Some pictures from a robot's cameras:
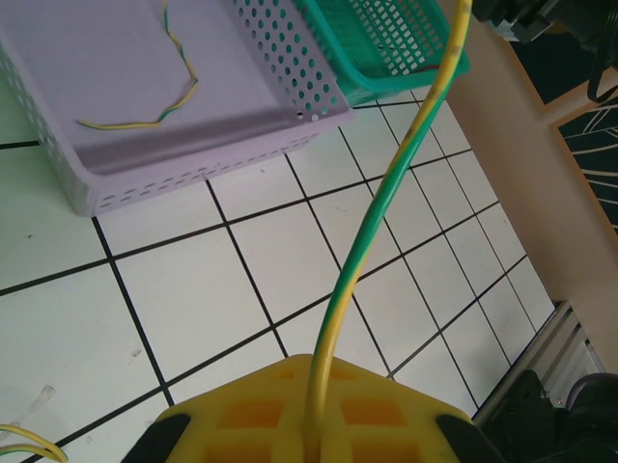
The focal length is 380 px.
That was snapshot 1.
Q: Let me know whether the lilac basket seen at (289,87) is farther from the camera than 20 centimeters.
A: Yep.
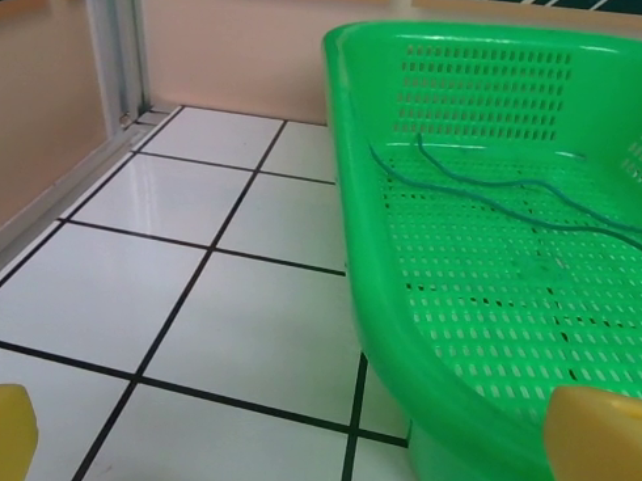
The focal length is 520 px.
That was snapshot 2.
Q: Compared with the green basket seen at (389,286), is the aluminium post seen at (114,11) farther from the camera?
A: Yep.
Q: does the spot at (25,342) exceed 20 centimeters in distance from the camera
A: Yep.
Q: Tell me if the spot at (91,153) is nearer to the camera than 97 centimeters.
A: Yep.
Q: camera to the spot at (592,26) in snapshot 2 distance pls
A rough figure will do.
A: The camera is 42 centimeters from the spot at (592,26) in snapshot 2.
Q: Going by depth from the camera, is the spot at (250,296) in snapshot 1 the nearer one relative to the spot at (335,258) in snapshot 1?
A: Yep.
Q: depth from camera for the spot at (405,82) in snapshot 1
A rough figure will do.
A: 39 centimeters from the camera.
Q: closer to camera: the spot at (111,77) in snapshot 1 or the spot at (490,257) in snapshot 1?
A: Should be the spot at (111,77) in snapshot 1.
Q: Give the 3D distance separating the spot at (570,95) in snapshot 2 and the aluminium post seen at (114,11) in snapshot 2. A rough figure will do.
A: My estimate is 39 centimeters.
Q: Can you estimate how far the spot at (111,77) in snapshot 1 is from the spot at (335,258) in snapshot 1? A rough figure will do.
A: It's about 27 centimeters.
